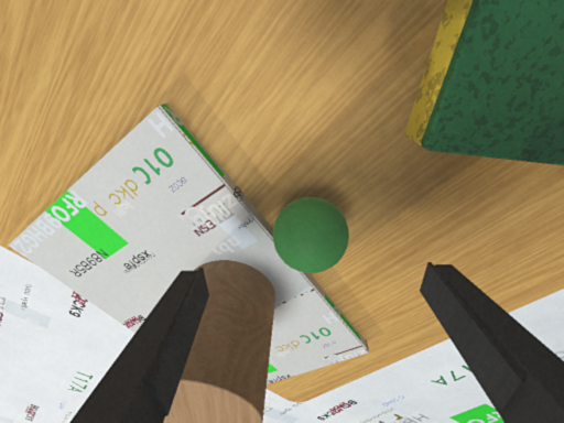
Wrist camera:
Please tell me the depth of the ball @ (311, 235) as seen from the camera. Give it in centimetres. No need to be exact.
11cm.
Say which is more distant from the camera: the book @ (171, 229) or pixel (419, 120).
The book @ (171, 229).
So how far away from us is the cylinder @ (228, 349) in this picture, in centimetres? No need to be exact.
11cm.
Is the gap between the camera and pixel (354, 77) smaller than 5.3cm?
No.
camera to pixel (321, 338) distance pls
Give it in centimetres. No need to be exact.
19cm.
